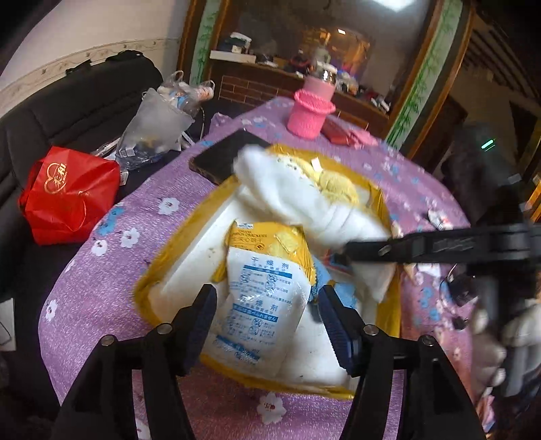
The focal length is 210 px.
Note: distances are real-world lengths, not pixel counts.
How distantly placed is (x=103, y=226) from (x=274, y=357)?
19.3 centimetres

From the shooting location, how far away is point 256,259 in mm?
154

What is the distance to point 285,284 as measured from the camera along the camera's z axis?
14.5cm

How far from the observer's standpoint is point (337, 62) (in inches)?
36.99

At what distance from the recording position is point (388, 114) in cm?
97.4

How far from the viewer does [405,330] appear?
17.7 centimetres

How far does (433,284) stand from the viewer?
0.803 ft

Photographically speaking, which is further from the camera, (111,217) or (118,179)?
(118,179)

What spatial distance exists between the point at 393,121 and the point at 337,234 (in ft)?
4.271

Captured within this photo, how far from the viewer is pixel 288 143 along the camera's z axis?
0.382 m

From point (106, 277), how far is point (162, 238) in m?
0.065

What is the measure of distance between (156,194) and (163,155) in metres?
0.722

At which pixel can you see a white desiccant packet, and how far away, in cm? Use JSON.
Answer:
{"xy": [260, 297], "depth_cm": 13.9}

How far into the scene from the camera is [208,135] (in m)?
0.320

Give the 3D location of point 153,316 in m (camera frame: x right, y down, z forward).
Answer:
(-0.070, 0.051, 0.107)

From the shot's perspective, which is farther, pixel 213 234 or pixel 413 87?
pixel 413 87

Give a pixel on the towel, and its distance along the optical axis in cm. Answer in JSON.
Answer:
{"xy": [304, 200], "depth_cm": 16.5}

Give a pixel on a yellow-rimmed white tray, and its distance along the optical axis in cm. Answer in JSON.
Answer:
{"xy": [176, 267], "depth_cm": 15.5}

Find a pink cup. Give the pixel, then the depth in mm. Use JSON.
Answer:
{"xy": [311, 108], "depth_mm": 369}

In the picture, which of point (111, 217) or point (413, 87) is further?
point (413, 87)

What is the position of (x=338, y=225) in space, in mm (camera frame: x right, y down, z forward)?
(59, -6, 165)

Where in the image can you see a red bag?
[67, 196]

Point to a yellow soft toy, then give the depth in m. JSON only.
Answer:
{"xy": [335, 186], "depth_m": 0.260}
